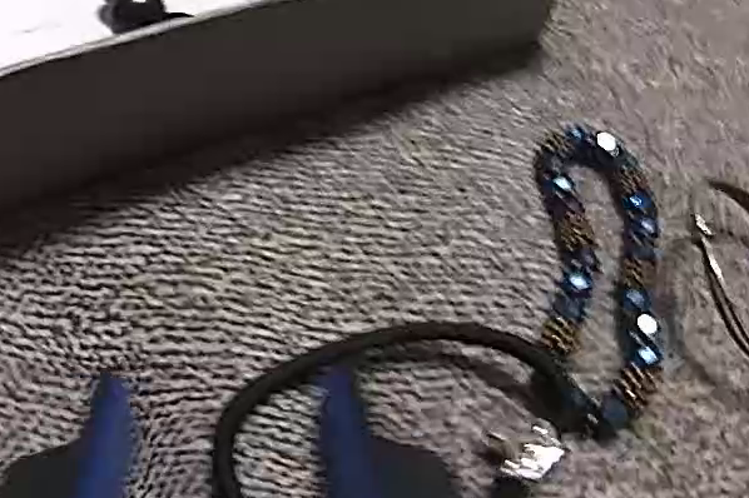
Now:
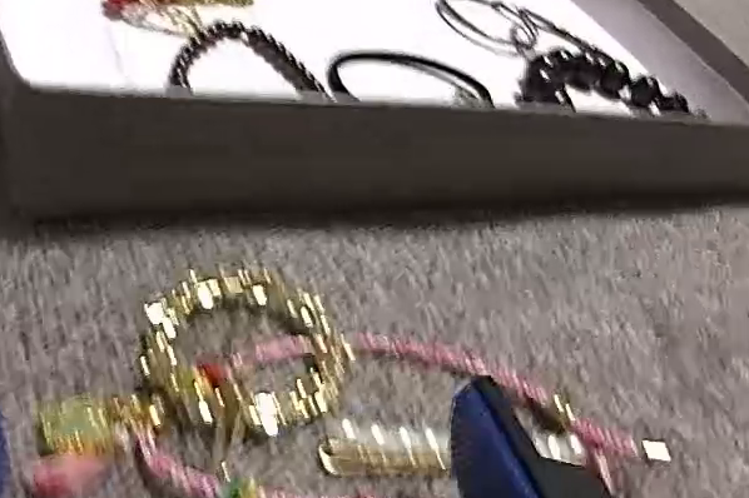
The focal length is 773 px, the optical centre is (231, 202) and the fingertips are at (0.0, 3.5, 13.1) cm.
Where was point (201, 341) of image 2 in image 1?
out of view
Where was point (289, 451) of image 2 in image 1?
out of view
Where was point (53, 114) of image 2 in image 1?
out of view
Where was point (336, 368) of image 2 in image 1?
out of view
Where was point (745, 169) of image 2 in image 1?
[502, 16]
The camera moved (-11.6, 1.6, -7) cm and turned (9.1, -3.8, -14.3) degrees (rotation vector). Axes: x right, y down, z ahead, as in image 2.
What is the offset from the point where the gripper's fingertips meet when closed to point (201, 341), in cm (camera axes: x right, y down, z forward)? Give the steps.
In image 1: out of view, so can't triangulate
Depth ≈ 15.0 cm
Right of the camera = (x - centre x) * depth / focal length = (201 - 231) * 15.0 / 773 = -0.6 cm
Down from the camera = (y - centre y) * depth / focal length = (341 - 202) * 15.0 / 773 = 2.7 cm
Offset = (right, down, depth) - fingertips = (-0.6, 2.7, 15.0) - (0.0, 3.5, 13.1) = (-0.6, -0.8, 1.9) cm
Between the fingers? no
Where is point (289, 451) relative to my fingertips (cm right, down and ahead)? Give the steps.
In image 1: out of view, so can't triangulate
Depth ≈ 13.1 cm
Right of the camera ≈ 1.0 cm
Down from the camera ≈ 4.4 cm
Offset = (right, down, depth) - fingertips = (1.0, 4.4, 13.1) - (0.0, 3.5, 13.1) = (1.0, 0.9, 0.0) cm
Between the fingers? yes
